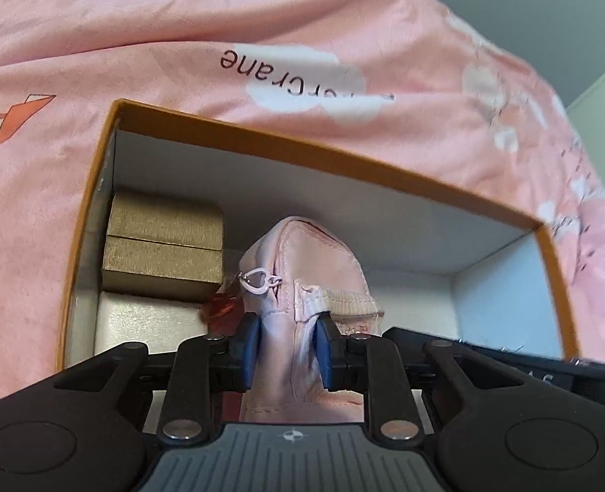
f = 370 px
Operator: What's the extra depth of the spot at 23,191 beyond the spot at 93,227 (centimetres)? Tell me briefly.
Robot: By about 5.1cm.
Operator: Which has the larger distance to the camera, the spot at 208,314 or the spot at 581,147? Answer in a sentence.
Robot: The spot at 581,147 is further away.
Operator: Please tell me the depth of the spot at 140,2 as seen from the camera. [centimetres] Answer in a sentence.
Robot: It's roughly 22.5cm from the lens.
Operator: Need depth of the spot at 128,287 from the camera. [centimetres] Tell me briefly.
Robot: About 16.4cm.
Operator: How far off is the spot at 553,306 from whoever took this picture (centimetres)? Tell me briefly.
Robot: Roughly 23.1cm.
